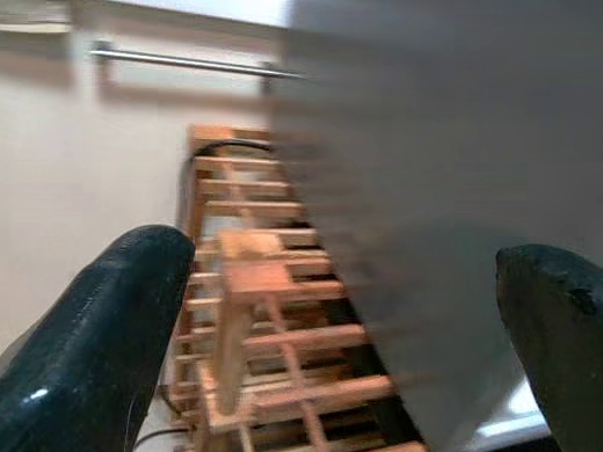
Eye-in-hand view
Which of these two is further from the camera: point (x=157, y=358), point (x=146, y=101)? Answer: point (x=146, y=101)
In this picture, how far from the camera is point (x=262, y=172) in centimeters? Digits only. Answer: 57.2
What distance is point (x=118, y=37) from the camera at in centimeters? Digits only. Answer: 50.6
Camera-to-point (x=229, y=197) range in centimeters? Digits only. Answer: 53.9
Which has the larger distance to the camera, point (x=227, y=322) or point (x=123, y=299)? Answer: point (x=227, y=322)
